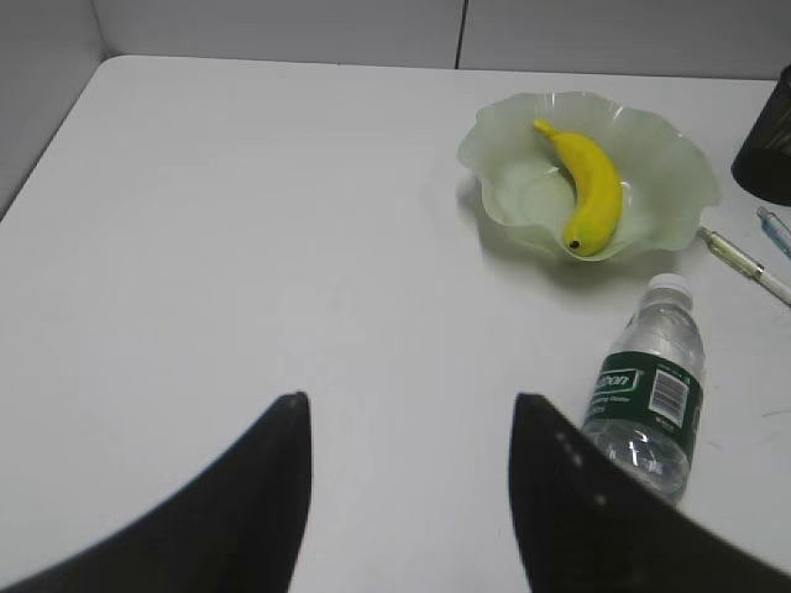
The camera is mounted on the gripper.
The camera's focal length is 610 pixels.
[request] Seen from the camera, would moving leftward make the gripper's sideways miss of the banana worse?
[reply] Yes
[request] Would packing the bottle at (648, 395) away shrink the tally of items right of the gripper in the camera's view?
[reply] Yes
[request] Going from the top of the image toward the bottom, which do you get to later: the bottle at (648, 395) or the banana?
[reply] The bottle
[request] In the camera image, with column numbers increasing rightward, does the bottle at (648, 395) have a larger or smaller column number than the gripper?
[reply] Larger
